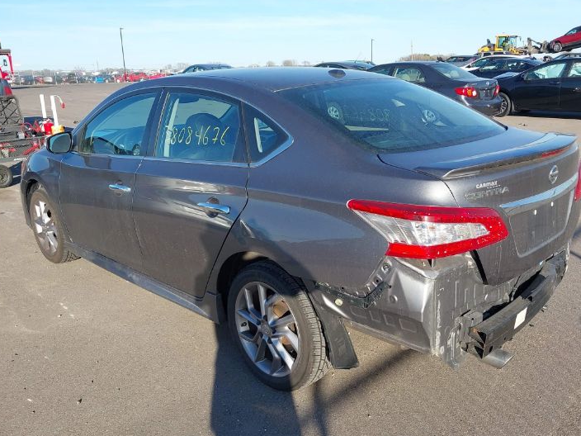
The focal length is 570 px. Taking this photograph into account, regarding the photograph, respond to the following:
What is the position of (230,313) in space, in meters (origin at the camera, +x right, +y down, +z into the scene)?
(-0.36, 0.58, 3.47)

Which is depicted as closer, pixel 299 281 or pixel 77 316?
pixel 299 281

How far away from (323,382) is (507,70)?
22042 millimetres

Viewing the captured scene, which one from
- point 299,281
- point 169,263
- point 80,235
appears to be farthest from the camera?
point 80,235

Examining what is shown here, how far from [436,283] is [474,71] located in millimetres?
22160

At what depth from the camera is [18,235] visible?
6.50 meters

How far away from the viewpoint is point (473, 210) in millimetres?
2541

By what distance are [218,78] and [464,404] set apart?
8.02 feet

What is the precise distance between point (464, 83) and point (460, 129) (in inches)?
425

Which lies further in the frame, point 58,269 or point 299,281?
point 58,269

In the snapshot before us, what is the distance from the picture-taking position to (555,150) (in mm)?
3017

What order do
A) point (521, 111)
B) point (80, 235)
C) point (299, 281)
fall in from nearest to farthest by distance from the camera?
point (299, 281) < point (80, 235) < point (521, 111)

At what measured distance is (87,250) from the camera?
469 centimetres

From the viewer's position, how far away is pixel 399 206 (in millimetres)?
2535

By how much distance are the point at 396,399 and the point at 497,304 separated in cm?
77

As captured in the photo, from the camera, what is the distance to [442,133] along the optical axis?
10.8 ft

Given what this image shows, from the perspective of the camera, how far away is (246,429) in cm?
297

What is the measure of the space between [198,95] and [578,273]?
3459 millimetres

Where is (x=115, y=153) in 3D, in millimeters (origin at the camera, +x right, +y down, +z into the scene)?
(-1286, -475, 4216)

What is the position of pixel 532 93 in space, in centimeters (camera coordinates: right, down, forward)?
(645, -331, 1522)

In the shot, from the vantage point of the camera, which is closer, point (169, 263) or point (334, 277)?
point (334, 277)

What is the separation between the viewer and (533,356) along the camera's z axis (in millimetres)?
3533

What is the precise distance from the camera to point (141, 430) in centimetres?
300
